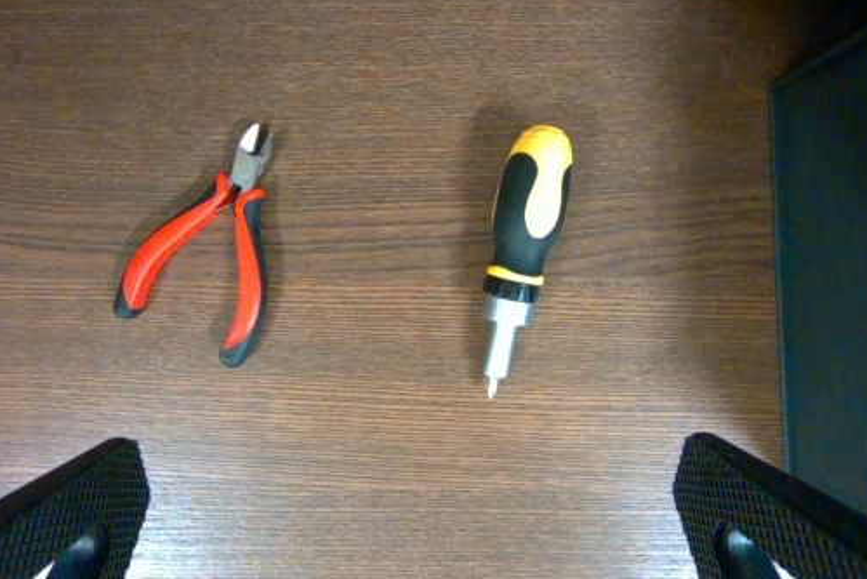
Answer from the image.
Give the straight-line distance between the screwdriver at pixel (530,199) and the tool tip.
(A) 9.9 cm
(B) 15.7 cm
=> (B)
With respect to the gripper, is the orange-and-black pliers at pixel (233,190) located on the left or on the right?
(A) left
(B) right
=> (A)
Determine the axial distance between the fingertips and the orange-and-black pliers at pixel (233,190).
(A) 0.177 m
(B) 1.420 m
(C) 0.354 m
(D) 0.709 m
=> (A)
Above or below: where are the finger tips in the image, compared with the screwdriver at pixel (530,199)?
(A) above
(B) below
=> (B)
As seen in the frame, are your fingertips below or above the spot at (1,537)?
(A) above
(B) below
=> (A)
